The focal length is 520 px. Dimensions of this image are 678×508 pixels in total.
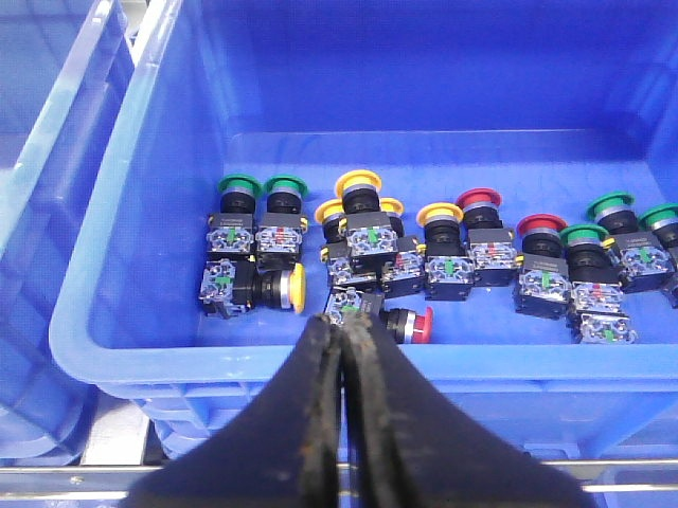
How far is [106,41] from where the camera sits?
0.36m

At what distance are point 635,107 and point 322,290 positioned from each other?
1.121 feet

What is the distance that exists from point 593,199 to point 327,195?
23.7 cm

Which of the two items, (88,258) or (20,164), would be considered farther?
(20,164)

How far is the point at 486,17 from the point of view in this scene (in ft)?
1.38

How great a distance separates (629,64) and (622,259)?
0.604 feet

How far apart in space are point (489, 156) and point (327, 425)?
17.97 inches

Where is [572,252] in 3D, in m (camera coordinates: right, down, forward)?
(0.179, 0.017, 0.401)

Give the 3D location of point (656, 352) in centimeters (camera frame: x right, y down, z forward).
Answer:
(12.9, 5.0, 21.3)

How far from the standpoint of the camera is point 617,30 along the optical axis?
43.1 centimetres

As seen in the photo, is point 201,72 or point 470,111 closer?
point 201,72

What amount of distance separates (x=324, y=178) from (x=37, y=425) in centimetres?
29.3

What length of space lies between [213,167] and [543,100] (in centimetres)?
31.0

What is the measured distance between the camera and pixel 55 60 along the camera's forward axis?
0.45m

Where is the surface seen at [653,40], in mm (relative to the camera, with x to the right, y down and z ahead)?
(263, -159, 439)

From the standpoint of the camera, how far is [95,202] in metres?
0.26

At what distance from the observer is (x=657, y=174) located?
47.5 cm

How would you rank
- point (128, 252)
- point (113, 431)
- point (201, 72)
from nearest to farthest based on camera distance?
point (128, 252)
point (113, 431)
point (201, 72)

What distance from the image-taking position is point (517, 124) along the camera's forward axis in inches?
20.13

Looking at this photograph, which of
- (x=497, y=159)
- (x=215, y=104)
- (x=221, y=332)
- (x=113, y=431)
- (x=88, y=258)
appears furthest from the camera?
(x=497, y=159)

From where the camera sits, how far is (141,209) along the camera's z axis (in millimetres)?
289

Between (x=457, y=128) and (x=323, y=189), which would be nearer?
(x=323, y=189)

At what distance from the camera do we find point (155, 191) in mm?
310
